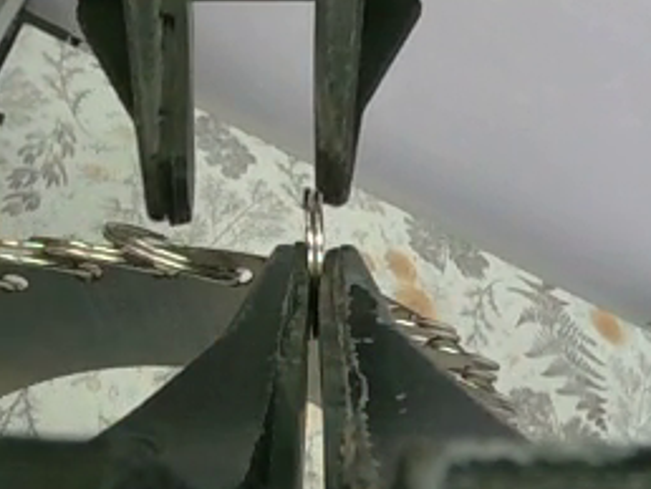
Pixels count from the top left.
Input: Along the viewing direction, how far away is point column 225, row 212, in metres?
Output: Somewhere near 0.727 metres.
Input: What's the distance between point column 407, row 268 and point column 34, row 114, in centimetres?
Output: I'd say 31.7 centimetres.
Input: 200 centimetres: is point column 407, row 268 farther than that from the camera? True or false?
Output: False.
